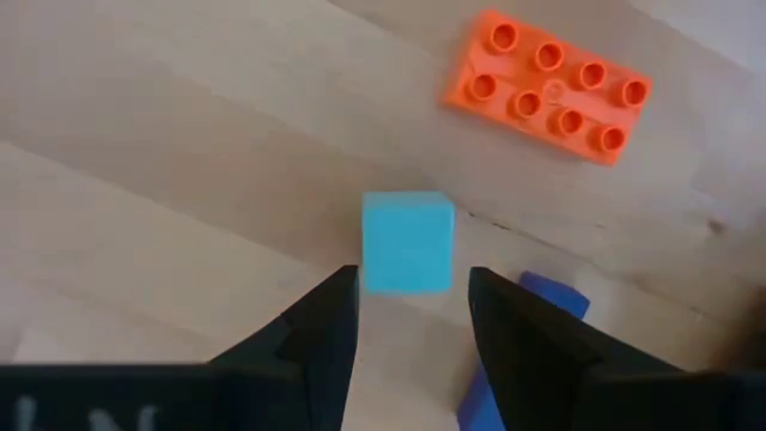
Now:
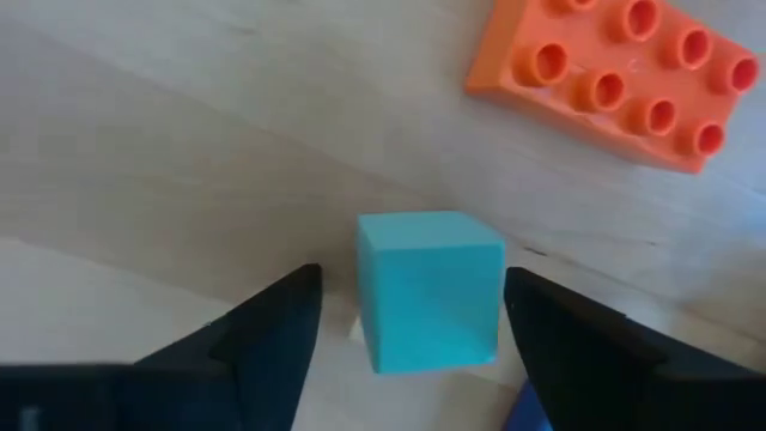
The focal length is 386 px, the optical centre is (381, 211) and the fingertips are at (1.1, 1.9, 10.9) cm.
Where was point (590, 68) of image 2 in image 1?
[516, 90]
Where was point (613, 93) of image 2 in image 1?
[535, 107]
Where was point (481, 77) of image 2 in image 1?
[445, 95]
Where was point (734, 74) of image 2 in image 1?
[628, 93]
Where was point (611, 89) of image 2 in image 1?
[534, 103]
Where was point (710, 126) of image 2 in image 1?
[612, 130]
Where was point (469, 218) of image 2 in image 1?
[441, 195]
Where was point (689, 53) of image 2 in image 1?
[592, 79]
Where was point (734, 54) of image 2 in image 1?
[625, 79]
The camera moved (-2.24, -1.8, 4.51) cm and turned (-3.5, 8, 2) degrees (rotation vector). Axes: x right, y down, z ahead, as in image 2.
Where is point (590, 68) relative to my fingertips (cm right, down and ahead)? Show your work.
Same point in image 1: (516, 90)
Lens distortion: small
With the camera's turn undone = (516, 90) rotated by (3.5, -8, -2) degrees = (456, 65)
Shift in x = 456 - 590 = -134 px
Pixels from centre = 456 - 381 = 75 px
Depth = (focal length * move right - pixels from centre * move ahead) / shift = (386 * (-2.24) - 75 * 4.51) / (-134) = (-864.64 - 338.25) / (-134) = -1202.89 / (-134) = 9.0 cm
Right of the camera = (x - centre x) * depth / focal length = (590 - 381) * 9.0 / 386 = 4.9 cm
Down from the camera = (y - centre y) * depth / focal length = (68 - 211) * 9.0 / 386 = -3.3 cm
From the fingertips = (right, down, depth) - fingertips = (4.9, -3.3, 9.0) - (1.1, 1.9, 10.9) = (3.8, -5.2, -1.9) cm
Between the fingers? no
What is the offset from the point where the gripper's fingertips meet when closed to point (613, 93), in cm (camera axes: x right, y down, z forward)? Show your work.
Same point in image 1: (535, 107)
Lens distortion: small
With the camera's turn undone = (535, 107) rotated by (3.5, -8, -2) degrees = (474, 82)
Shift in x = 474 - 613 = -139 px
Pixels from centre = 474 - 381 = 93 px
Depth = (focal length * move right - pixels from centre * move ahead) / shift = (386 * (-2.24) - 93 * 4.51) / (-139) = (-864.64 - 419.43) / (-139) = -1284.07 / (-139) = 9.2 cm
Right of the camera = (x - centre x) * depth / focal length = (613 - 381) * 9.2 / 386 = 5.5 cm
Down from the camera = (y - centre y) * depth / focal length = (93 - 211) * 9.2 / 386 = -2.8 cm
From the fingertips = (right, down, depth) - fingertips = (5.5, -2.8, 9.2) - (1.1, 1.9, 10.9) = (4.4, -4.7, -1.7) cm
Between the fingers? no
